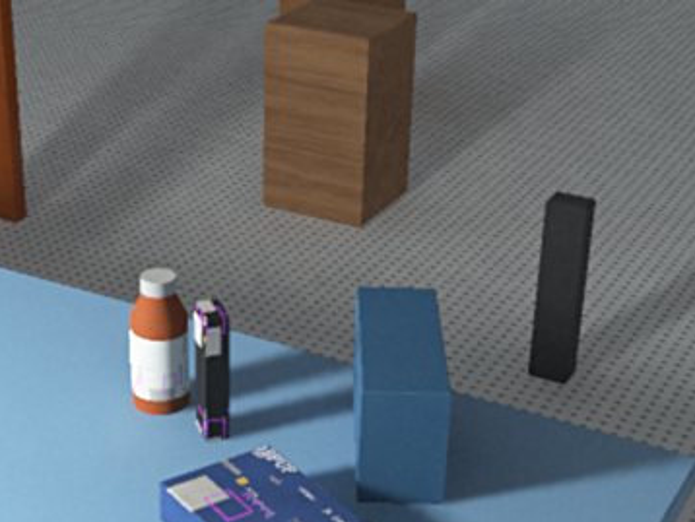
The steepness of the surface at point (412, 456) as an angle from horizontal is 90 deg.
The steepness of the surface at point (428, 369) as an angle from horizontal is 0 deg.
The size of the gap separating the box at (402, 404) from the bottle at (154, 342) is 0.14 meters.
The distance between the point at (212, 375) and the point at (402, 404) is 0.17 meters.
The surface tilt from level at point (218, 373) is 90 deg.
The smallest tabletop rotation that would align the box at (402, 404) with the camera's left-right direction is 89 deg.
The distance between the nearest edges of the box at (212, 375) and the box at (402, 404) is 0.10 meters.
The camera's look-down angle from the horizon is 25 deg.
